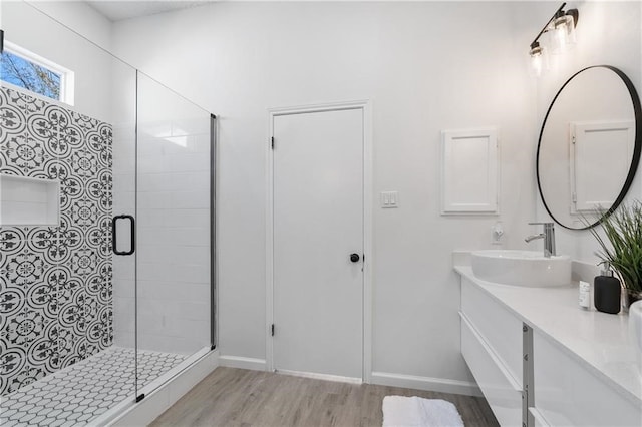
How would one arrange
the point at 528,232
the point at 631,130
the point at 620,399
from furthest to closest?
the point at 528,232
the point at 631,130
the point at 620,399

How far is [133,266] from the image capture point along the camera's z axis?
2.02 m

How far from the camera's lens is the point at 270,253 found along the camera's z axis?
2.16 m

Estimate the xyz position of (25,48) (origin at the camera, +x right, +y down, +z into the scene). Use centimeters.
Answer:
(-191, -107, 183)

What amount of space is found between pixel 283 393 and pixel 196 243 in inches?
50.2

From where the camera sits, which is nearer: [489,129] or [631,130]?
[631,130]

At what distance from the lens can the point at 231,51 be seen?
2285 millimetres

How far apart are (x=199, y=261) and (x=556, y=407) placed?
2.20 m

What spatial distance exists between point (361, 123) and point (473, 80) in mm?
792

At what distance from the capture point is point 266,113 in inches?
86.7

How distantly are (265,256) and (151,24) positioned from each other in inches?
89.3

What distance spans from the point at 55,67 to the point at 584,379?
128 inches

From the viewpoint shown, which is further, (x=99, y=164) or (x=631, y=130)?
(x=99, y=164)

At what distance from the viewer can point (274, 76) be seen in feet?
7.21

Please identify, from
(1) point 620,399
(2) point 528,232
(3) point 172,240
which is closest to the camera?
(1) point 620,399

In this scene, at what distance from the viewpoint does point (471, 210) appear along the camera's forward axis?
74.1 inches

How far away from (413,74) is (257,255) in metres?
1.75

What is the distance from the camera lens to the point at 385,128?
6.57 ft

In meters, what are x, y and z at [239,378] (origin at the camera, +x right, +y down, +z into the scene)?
(-0.60, 1.21, 2.07)

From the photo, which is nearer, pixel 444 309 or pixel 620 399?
pixel 620 399

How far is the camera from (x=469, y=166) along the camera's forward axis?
6.20ft

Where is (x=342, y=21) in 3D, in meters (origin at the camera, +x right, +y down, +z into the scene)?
(0.16, -1.42, 2.09)

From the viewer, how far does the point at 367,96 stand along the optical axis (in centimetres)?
203
